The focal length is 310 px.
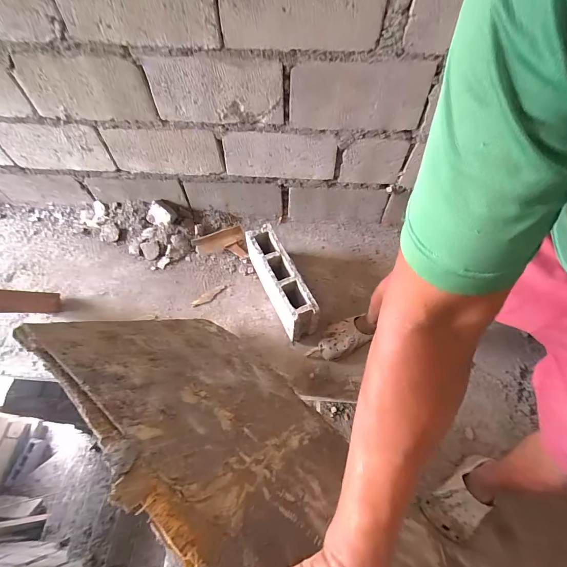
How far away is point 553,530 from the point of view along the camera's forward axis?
0.956m

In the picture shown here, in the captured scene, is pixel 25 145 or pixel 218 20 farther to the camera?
pixel 25 145

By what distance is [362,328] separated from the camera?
44.08 inches

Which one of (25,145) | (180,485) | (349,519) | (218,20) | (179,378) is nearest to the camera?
(349,519)

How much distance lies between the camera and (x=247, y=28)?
829 mm

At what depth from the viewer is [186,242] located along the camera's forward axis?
140.0 centimetres

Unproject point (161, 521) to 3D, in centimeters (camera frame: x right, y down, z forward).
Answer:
(-15.9, 31.1, 40.7)

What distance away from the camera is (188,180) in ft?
4.338

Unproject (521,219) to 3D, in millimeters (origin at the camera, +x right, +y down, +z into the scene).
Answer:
(143, -39, 187)

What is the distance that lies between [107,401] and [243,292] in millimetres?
818

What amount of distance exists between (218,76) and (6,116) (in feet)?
2.789

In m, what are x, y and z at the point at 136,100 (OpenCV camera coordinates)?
(-0.487, -0.606, 1.032)

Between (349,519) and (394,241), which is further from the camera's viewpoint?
(394,241)

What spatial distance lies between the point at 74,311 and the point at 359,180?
50.84 inches

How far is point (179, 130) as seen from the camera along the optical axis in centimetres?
112.8

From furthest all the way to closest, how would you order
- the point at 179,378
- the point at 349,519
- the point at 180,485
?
the point at 179,378, the point at 180,485, the point at 349,519

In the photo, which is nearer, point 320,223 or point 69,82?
point 69,82

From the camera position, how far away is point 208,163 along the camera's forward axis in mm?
1246

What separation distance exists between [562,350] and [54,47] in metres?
1.497

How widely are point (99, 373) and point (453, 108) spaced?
0.647 m

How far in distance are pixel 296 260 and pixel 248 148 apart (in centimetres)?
49.9

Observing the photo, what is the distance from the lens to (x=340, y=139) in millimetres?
1097

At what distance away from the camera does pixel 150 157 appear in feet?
4.073
